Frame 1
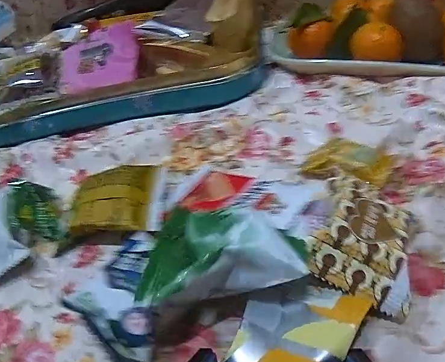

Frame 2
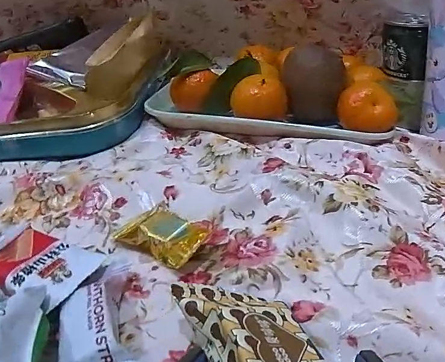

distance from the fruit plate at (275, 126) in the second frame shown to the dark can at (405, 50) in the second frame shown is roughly 12.7 cm
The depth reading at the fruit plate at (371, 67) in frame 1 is 32.5 cm.
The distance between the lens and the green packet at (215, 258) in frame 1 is 16.2 cm.
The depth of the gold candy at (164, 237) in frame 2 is 21.2 cm.
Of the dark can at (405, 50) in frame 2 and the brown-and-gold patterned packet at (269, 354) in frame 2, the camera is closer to the brown-and-gold patterned packet.
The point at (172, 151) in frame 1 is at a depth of 29.7 cm.
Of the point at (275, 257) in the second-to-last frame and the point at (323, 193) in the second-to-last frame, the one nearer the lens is the point at (275, 257) in the second-to-last frame.
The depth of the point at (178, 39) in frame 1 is 36.4 cm.
